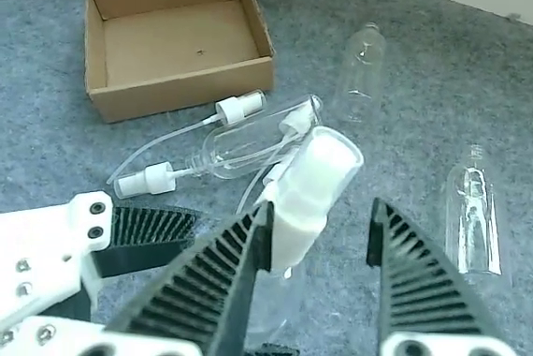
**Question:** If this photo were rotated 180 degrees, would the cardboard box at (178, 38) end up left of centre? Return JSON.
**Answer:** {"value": "no"}

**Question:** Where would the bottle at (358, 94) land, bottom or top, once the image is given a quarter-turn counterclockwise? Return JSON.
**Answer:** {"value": "top"}

